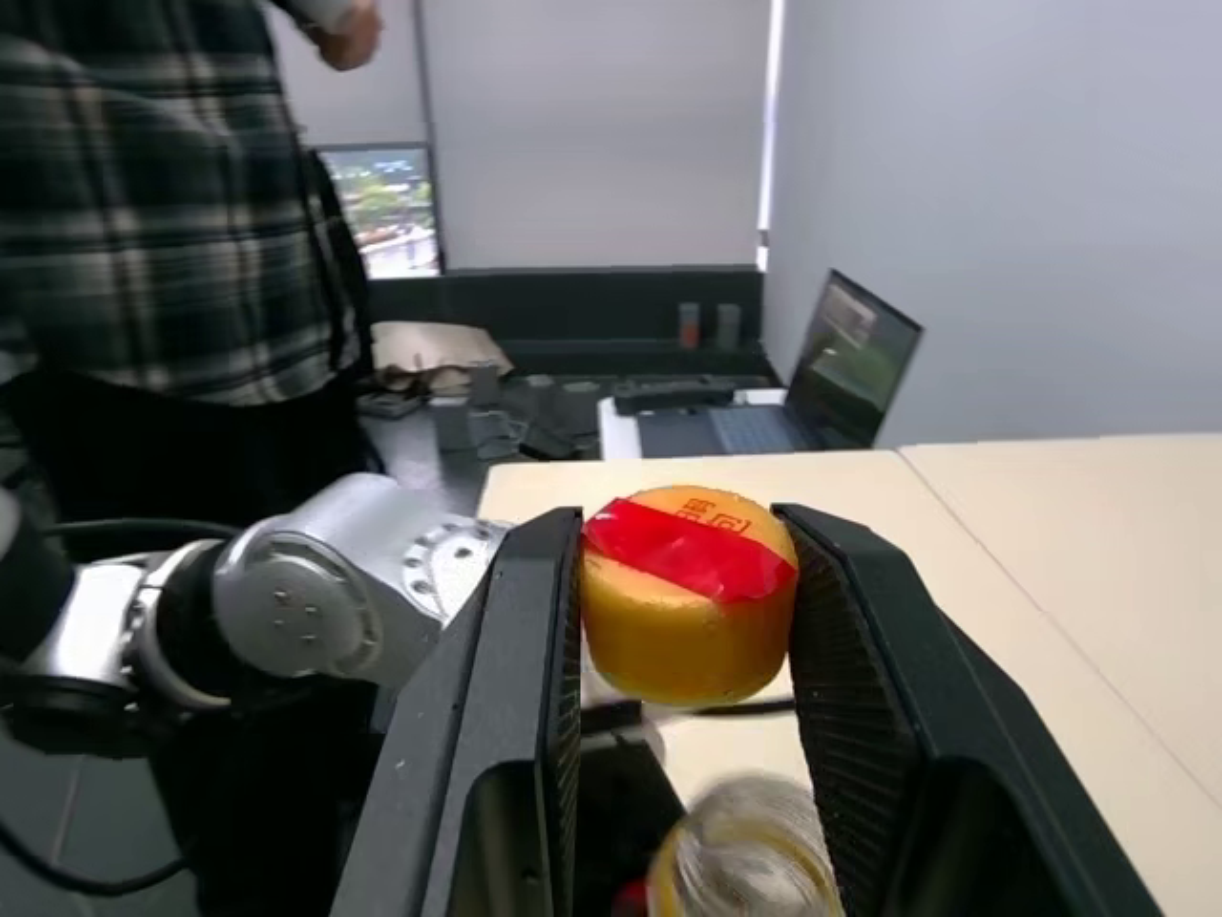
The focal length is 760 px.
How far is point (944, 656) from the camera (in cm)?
6.8
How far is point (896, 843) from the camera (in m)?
0.064
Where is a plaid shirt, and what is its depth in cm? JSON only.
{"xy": [153, 228], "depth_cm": 57.9}
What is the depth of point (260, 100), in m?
0.638
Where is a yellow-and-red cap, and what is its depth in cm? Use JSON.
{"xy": [688, 595], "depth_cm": 8.5}
